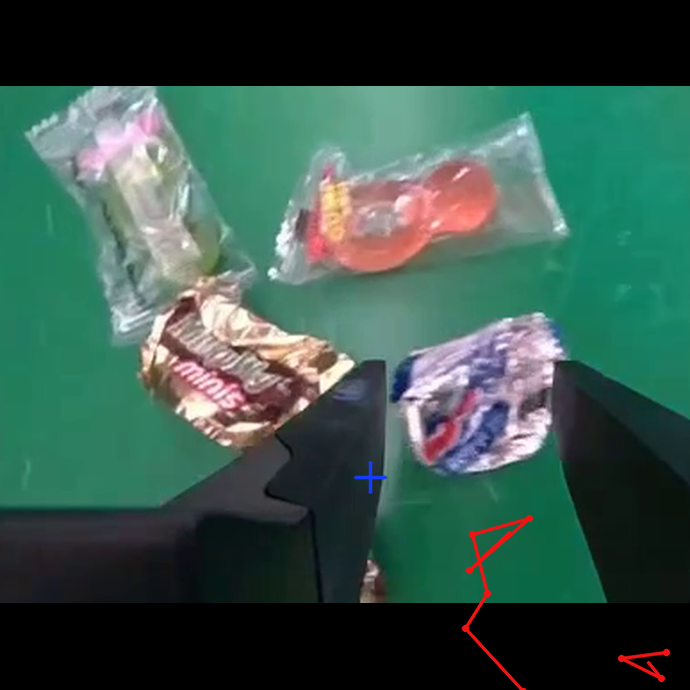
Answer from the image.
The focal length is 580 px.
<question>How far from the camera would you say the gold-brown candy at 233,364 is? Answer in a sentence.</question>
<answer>It's about 130 millimeters away.</answer>
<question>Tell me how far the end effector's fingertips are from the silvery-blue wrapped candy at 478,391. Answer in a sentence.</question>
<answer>The fingertips are 18 millimeters from the silvery-blue wrapped candy at 478,391.</answer>
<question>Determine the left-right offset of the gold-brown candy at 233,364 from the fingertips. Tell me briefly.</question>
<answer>55 millimeters to the left.</answer>
